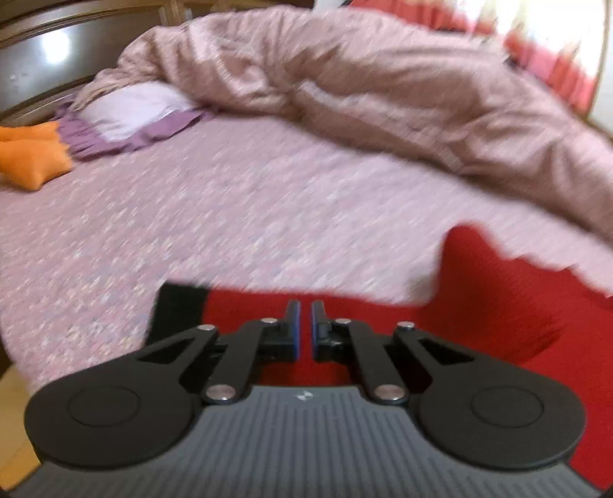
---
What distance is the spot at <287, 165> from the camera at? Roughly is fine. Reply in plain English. 0.42 metres from the camera.
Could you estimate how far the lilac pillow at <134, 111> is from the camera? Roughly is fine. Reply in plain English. Roughly 0.46 metres from the viewpoint.
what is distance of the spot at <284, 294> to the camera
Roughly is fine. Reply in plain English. Depth: 0.22 metres.
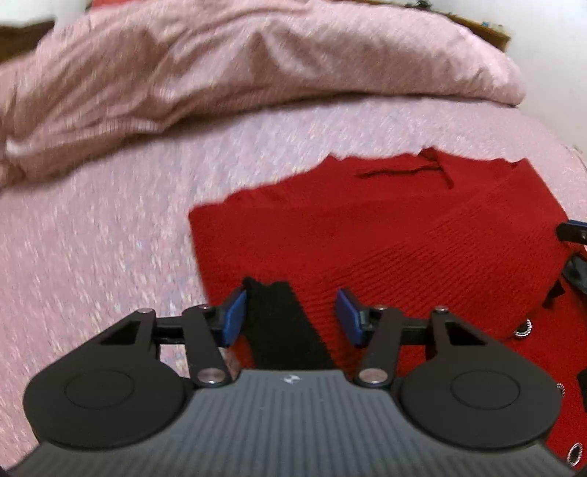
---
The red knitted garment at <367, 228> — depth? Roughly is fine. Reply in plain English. Approximately 0.22 metres.
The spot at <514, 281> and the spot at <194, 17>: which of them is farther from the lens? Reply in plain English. Farther: the spot at <194, 17>
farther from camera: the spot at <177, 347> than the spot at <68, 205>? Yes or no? no
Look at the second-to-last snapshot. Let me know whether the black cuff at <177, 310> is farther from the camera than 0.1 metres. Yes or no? yes
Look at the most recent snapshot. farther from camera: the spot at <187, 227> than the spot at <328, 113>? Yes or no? no
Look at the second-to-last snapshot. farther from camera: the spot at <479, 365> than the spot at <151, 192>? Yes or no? no
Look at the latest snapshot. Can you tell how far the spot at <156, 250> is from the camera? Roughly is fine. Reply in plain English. Looks like 0.23 metres.
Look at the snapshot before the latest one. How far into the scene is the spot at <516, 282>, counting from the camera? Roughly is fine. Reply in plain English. It's about 0.17 metres away.
